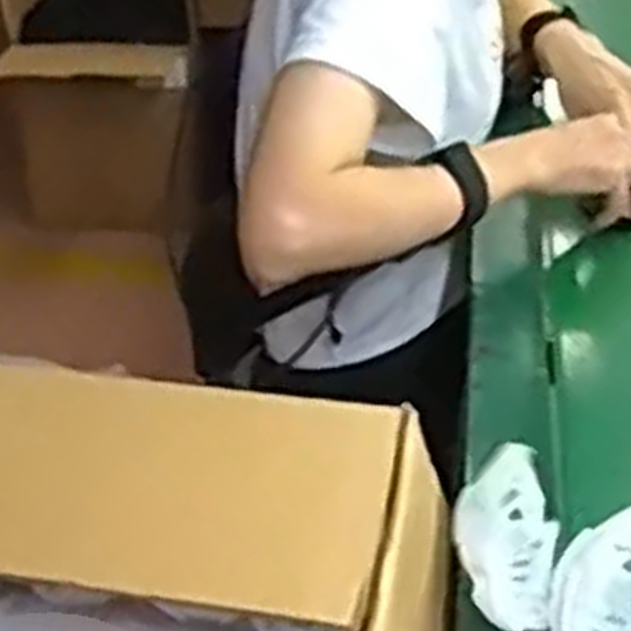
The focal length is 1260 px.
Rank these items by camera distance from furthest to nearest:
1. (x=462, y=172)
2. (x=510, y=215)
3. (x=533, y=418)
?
(x=510, y=215), (x=462, y=172), (x=533, y=418)

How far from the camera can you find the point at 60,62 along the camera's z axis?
7.872ft

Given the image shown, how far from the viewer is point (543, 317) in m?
0.885

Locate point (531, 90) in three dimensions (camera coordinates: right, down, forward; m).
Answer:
(0.202, -0.210, 1.200)

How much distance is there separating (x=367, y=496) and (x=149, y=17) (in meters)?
2.168

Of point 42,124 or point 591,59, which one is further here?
point 42,124

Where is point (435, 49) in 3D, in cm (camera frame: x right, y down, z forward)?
(8.7, -19.4, 92.8)

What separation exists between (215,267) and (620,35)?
3.940 feet

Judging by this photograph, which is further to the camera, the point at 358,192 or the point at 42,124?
the point at 42,124

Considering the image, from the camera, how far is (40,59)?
2325 millimetres

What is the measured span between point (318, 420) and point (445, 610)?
0.410 feet

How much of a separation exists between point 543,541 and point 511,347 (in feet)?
0.698

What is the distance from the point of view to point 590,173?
3.114 feet

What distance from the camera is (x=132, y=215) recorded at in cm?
247.5

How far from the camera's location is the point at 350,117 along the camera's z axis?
2.833ft

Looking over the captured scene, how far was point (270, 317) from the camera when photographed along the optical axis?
1.161m

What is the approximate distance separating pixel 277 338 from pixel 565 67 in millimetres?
347

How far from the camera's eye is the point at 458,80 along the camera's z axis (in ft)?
3.160

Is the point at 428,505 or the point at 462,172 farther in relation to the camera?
the point at 462,172

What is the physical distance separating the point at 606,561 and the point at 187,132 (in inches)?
75.71

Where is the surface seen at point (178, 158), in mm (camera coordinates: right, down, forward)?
(-270, -309, 2477)

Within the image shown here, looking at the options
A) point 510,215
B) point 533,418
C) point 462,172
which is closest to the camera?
point 533,418

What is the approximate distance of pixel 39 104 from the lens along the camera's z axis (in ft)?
7.912
